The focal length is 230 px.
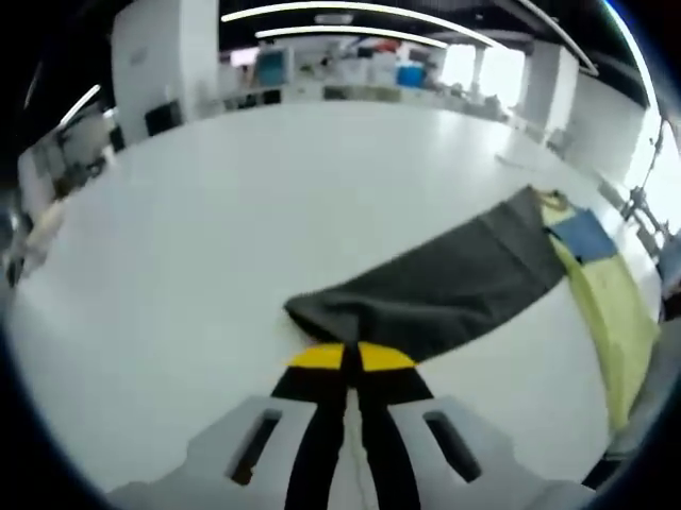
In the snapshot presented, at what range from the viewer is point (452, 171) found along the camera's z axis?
0.34 m

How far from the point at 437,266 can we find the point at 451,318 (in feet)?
0.18

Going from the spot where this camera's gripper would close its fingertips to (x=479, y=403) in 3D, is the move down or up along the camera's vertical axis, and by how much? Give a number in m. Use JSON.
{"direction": "down", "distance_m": 0.056}

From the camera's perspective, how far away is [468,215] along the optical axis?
0.26 metres

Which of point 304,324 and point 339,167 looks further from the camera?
point 339,167

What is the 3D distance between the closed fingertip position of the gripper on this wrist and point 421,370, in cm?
5.9

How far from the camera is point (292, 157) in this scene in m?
0.35

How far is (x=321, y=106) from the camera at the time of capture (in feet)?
2.22

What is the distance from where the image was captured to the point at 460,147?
1.495 feet

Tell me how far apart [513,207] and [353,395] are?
0.33 m

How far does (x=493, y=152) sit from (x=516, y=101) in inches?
189.13

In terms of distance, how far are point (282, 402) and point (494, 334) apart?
0.16 m

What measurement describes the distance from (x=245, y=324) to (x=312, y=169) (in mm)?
241

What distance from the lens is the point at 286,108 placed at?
668mm

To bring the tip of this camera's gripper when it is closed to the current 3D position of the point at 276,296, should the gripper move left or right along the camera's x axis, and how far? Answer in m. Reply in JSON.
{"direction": "left", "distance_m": 0.055}

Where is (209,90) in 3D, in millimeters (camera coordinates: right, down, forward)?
(-1625, -1822, 1753)

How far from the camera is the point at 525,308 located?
0.16 metres

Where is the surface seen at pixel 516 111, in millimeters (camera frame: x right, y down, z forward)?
(3454, -2852, 3068)

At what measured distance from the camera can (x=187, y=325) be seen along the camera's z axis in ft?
0.46

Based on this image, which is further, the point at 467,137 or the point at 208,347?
the point at 467,137

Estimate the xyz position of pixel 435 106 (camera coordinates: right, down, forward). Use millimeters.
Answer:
(920, -1520, 1958)

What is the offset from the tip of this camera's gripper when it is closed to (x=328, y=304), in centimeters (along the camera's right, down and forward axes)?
(-1.2, -1.2, 3.0)

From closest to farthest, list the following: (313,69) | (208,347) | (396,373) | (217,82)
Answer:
(396,373) < (208,347) < (217,82) < (313,69)

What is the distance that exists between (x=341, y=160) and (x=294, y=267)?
0.22m

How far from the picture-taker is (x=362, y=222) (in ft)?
0.77

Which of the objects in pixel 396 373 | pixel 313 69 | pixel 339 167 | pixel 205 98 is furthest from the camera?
pixel 313 69

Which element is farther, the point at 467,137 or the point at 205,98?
the point at 205,98
